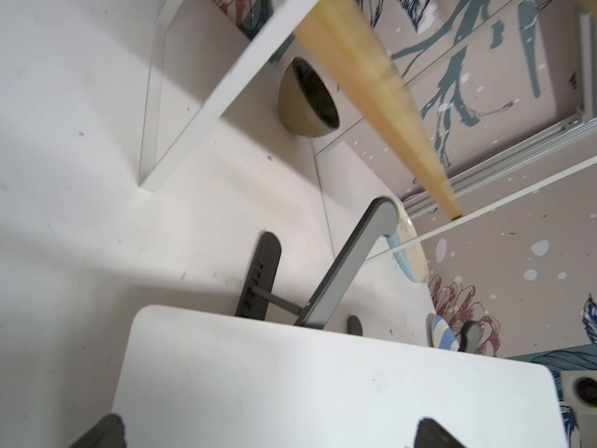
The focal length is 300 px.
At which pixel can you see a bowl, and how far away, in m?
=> 307,105, 0.41 m
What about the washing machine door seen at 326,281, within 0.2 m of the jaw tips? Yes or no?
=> I can't spot any washing machine door.
